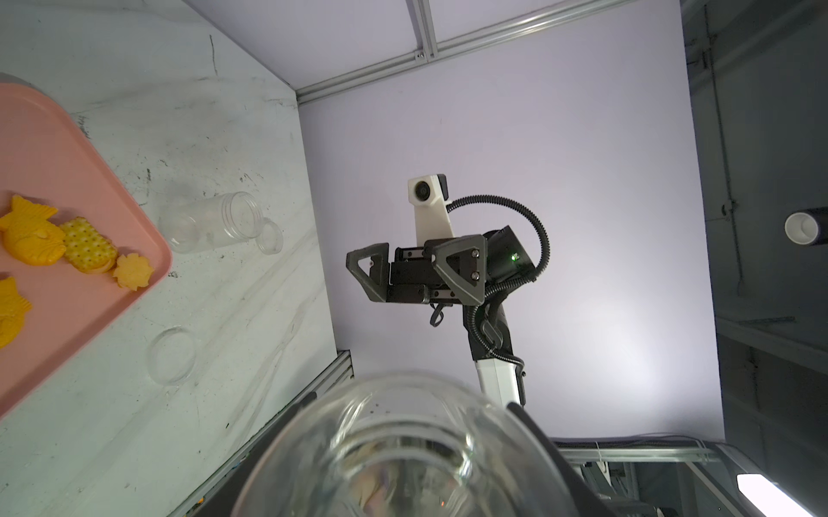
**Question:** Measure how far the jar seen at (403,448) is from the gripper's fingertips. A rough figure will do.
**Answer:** 2cm

